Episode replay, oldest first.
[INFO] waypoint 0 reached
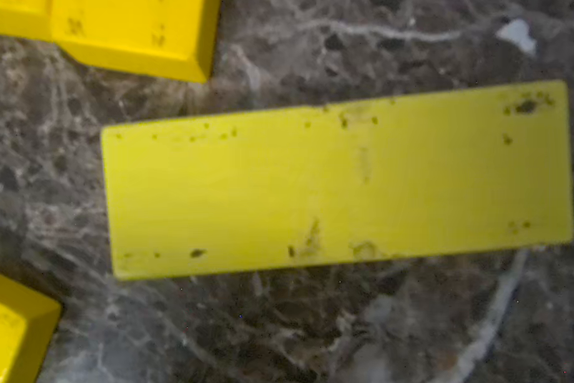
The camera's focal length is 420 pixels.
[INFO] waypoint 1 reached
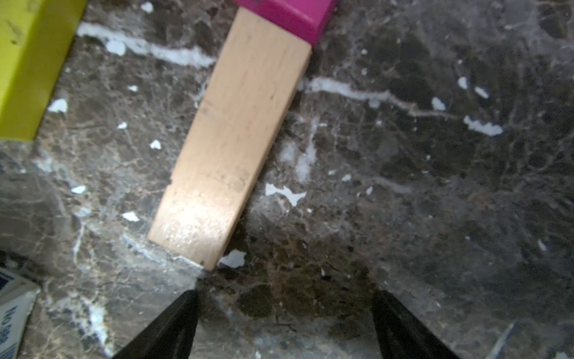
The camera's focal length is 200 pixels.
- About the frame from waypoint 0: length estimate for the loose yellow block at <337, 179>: 8.9 cm
